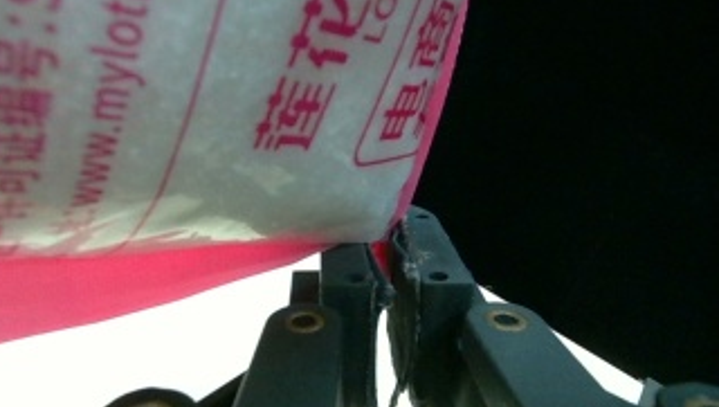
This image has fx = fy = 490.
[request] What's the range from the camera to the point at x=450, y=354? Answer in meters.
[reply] Close to 0.083 m.
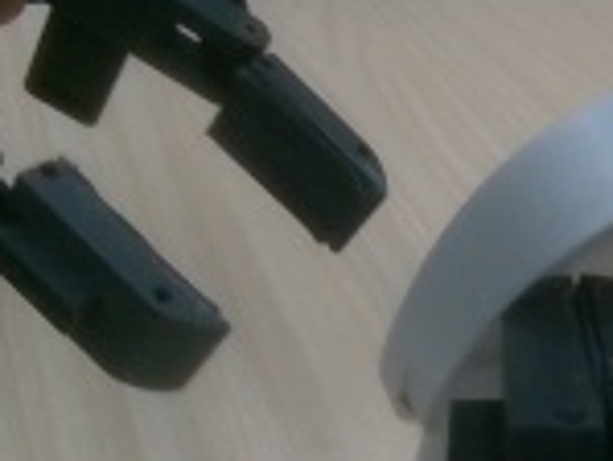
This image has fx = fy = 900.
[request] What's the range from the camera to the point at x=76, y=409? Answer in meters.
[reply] Close to 0.271 m.
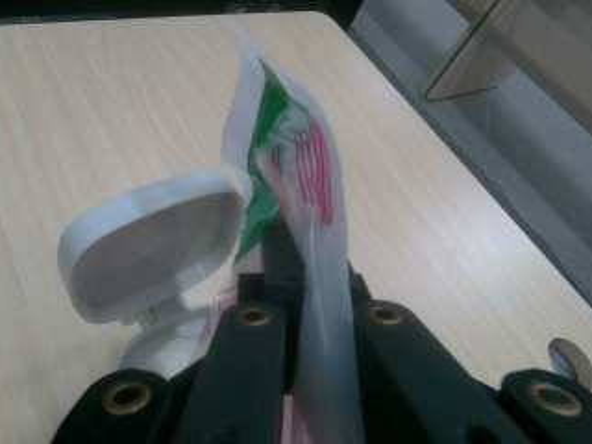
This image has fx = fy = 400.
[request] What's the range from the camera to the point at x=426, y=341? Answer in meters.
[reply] Close to 0.067 m.
